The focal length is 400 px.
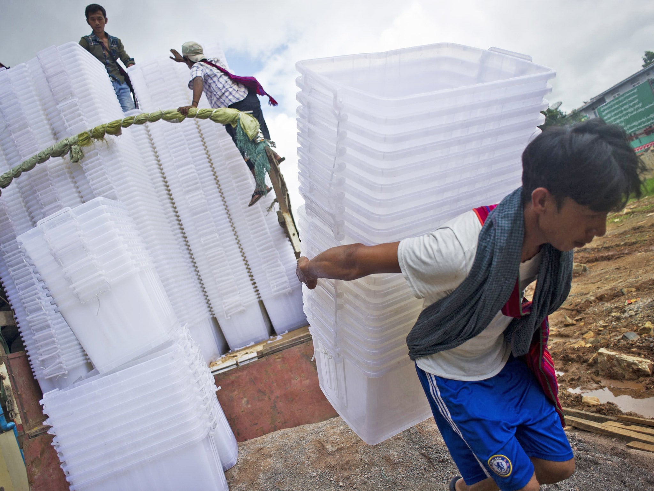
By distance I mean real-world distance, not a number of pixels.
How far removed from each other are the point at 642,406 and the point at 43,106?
428 centimetres

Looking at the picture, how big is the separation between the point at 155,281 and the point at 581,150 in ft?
7.25

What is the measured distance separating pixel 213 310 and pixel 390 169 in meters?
2.32

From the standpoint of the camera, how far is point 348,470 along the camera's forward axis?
2.13 meters

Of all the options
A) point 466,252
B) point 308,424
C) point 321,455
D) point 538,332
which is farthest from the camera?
point 308,424

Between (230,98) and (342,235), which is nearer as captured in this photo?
(342,235)

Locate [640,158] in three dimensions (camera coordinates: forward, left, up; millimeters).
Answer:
(1013, -797, 222)

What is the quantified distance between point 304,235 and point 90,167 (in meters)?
1.88

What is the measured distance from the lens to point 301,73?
136 centimetres

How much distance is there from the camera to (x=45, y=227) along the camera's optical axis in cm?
200

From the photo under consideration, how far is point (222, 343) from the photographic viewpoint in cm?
322

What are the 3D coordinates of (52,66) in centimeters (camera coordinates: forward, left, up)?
(281, 194, 126)

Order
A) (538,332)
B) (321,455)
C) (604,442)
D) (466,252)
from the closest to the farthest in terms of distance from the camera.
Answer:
(466,252)
(538,332)
(604,442)
(321,455)

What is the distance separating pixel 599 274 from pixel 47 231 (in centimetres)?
533

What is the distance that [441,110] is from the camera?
1210 millimetres

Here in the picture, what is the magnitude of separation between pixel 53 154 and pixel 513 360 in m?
3.00

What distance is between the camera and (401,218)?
1.28 m

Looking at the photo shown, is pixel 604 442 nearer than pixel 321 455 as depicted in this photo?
Yes

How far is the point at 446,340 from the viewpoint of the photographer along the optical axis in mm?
1239

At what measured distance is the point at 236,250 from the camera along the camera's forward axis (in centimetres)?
307

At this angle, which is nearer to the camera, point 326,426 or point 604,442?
point 604,442

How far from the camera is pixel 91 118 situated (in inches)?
111

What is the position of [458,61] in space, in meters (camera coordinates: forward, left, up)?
(1.53, -0.50, 0.71)
